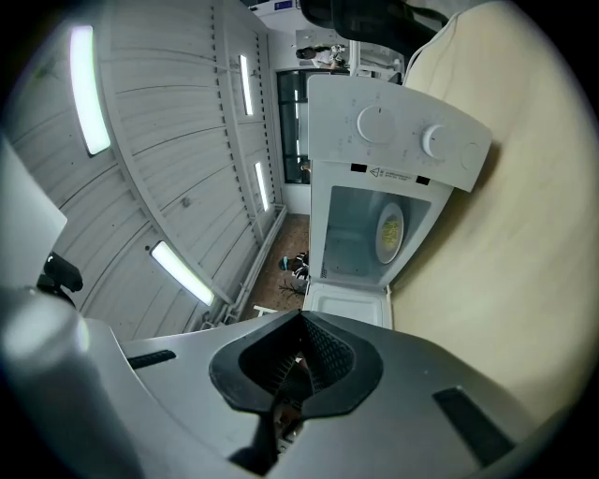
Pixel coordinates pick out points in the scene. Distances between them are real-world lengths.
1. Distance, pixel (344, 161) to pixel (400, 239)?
~0.212 m
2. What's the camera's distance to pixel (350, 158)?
~0.153 m
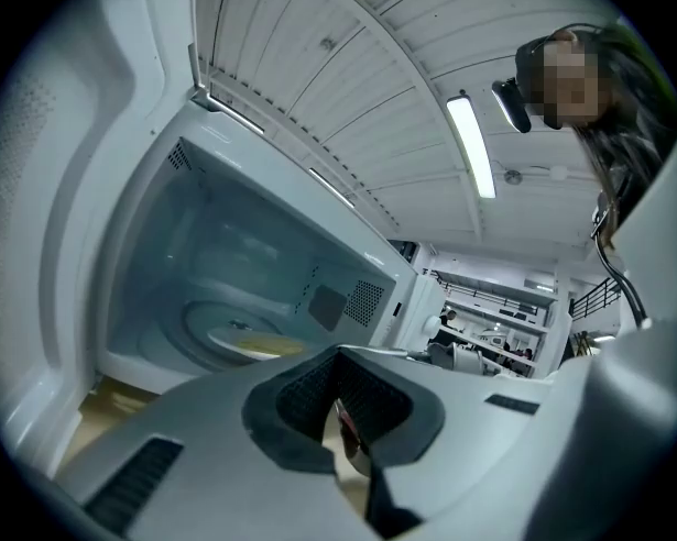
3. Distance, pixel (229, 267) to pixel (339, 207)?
~0.290 m
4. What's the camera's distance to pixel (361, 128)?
~1.818 m
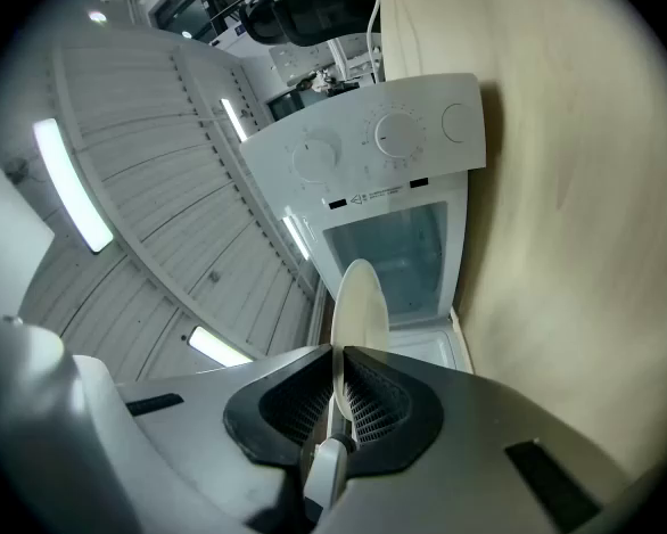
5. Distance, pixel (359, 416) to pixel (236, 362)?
~2.127 m
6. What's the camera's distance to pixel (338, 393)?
~0.105 m
